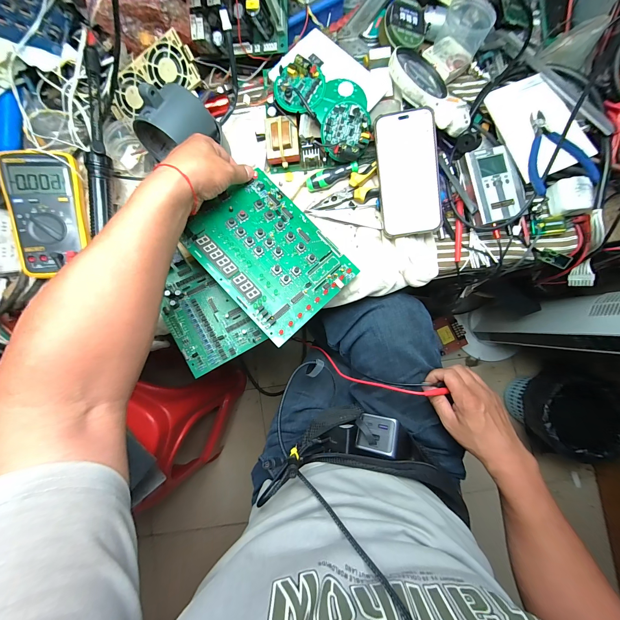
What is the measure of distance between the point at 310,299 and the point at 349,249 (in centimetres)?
10.4

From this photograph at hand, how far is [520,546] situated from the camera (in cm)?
33.2

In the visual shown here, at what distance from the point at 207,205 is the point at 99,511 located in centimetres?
33.0

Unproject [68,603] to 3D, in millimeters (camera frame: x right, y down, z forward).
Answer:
(-117, 142, 129)

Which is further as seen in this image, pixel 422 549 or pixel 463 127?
pixel 463 127

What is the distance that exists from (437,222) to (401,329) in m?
0.16

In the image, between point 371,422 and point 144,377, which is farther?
point 144,377

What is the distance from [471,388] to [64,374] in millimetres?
446

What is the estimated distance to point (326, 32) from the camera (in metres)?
0.39

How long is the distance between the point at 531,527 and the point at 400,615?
0.25 meters

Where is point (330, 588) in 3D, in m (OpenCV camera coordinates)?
(0.015, 0.208, 0.199)

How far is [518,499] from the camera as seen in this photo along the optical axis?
0.33 metres

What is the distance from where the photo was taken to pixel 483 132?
394mm

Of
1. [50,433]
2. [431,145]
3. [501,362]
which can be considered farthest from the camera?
[501,362]

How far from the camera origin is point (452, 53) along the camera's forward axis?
389mm

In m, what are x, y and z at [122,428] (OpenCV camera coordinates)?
(-0.154, 0.098, 0.220)

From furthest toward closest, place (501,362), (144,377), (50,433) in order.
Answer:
(501,362) > (144,377) > (50,433)

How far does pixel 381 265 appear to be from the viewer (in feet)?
1.27

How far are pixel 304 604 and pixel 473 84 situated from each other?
2.104 ft

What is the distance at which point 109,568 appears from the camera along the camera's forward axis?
0.15 metres

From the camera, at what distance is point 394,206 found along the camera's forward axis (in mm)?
370

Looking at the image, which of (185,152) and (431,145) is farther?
(431,145)

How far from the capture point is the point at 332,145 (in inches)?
14.47
